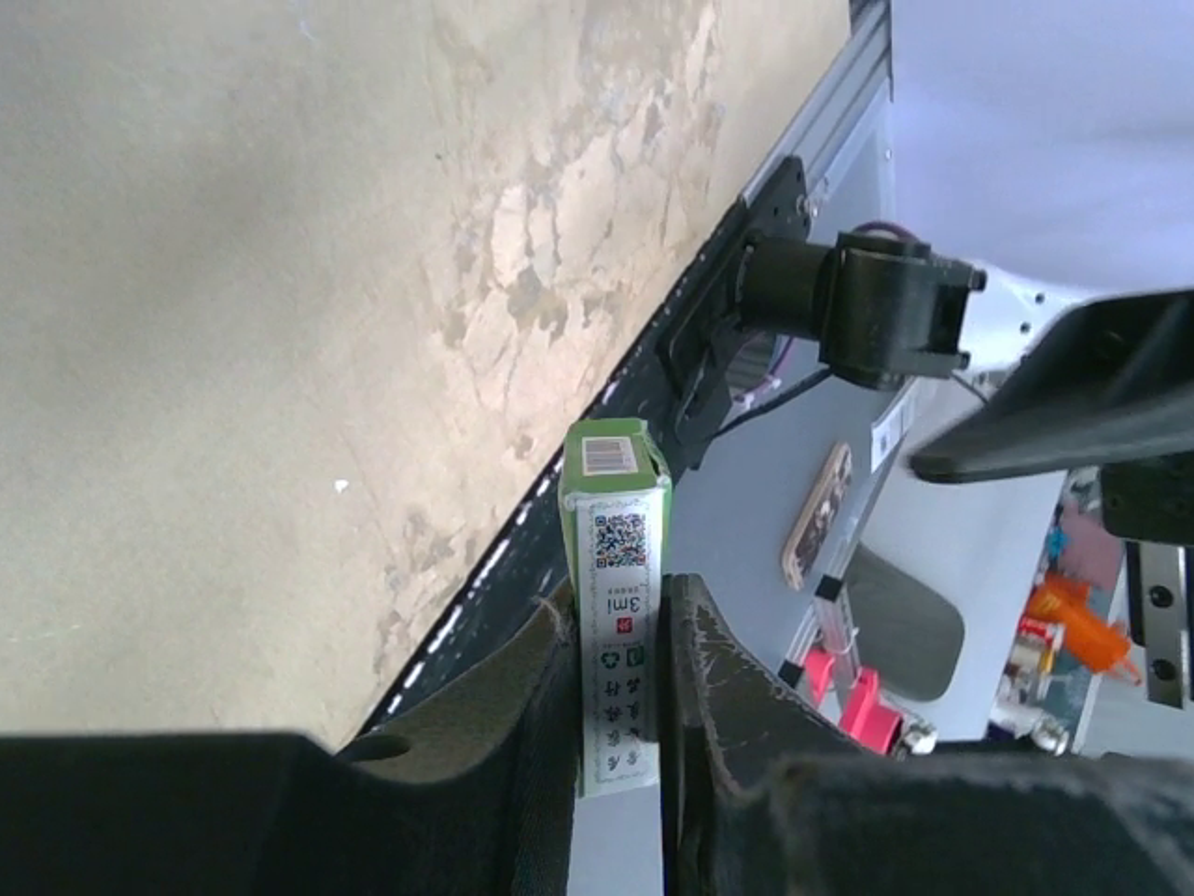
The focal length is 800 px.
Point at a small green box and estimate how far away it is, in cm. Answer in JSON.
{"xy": [616, 484], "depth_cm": 12.3}
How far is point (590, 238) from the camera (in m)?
0.406
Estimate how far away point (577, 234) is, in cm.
39.5
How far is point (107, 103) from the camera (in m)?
0.210
